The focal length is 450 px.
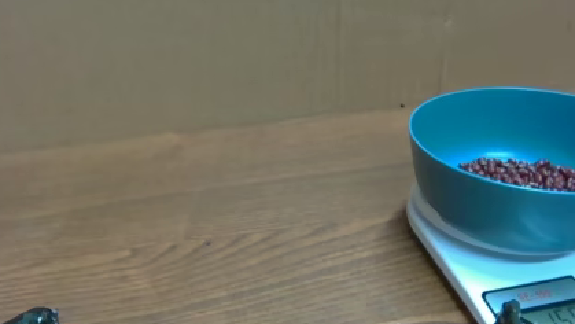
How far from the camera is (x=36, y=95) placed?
56.5 centimetres

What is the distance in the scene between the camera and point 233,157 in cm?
53.5

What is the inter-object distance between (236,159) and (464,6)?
35.9 cm

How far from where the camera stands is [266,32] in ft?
1.868

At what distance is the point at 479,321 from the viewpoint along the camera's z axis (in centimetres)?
28.5

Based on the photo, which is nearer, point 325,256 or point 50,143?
point 325,256

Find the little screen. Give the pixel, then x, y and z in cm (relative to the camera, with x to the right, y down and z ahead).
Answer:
(561, 319), at (17.0, 9.8, 27.4)

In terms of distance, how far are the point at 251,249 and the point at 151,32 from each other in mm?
319

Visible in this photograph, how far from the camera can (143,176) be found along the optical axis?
50.8 centimetres

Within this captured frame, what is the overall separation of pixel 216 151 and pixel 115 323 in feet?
0.883

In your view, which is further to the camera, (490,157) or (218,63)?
(218,63)

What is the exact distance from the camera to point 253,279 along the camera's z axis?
0.348 m

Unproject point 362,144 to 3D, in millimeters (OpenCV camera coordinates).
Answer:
(91, -20, 543)

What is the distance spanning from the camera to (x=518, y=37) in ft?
2.035

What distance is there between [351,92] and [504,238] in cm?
37.0

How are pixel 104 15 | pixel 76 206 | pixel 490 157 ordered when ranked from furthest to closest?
pixel 104 15 → pixel 76 206 → pixel 490 157

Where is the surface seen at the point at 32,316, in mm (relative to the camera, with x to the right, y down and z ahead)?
(-49, 30, 84)

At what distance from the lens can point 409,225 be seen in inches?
15.63
